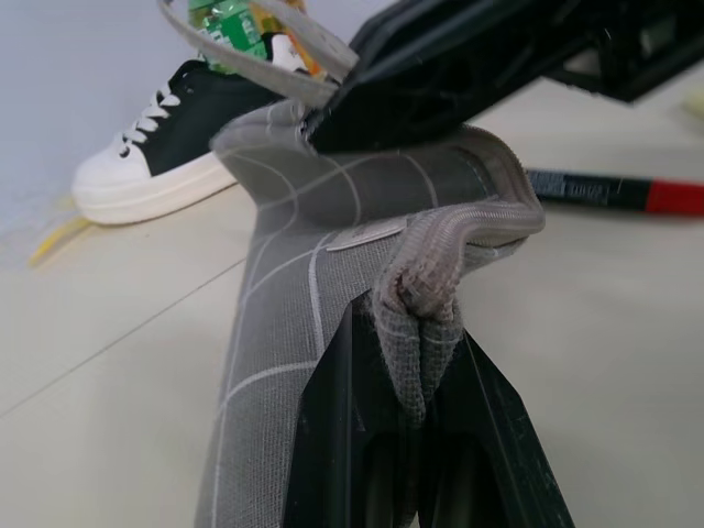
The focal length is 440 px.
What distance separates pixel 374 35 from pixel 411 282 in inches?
2.55

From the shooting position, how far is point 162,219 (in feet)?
1.325

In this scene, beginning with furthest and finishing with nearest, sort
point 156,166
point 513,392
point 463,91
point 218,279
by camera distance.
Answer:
point 156,166, point 218,279, point 463,91, point 513,392

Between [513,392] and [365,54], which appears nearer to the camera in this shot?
[513,392]

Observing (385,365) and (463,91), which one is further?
(463,91)

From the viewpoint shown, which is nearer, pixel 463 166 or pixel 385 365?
pixel 385 365

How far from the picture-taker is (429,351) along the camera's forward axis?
2.53 inches

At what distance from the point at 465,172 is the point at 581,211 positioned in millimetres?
171

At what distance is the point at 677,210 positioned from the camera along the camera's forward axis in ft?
0.736

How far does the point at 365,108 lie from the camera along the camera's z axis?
96mm

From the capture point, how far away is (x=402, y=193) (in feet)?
0.409

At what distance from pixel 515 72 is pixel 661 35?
3.4cm

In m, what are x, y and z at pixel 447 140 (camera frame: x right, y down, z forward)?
(0.024, -0.032, 0.110)

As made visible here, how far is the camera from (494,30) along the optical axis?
89 millimetres

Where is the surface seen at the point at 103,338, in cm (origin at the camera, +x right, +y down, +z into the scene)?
(-15.5, 4.4, 27.1)

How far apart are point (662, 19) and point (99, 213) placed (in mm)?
433

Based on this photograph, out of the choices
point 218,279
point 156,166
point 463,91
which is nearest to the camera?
point 463,91

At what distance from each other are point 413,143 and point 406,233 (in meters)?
0.037

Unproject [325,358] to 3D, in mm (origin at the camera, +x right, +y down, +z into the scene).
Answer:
(-4, 14, 67)

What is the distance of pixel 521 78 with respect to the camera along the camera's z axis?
9.7 cm

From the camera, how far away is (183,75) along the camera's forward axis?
1.356 ft

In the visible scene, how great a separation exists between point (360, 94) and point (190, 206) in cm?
35.3

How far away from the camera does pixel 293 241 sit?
0.480 ft
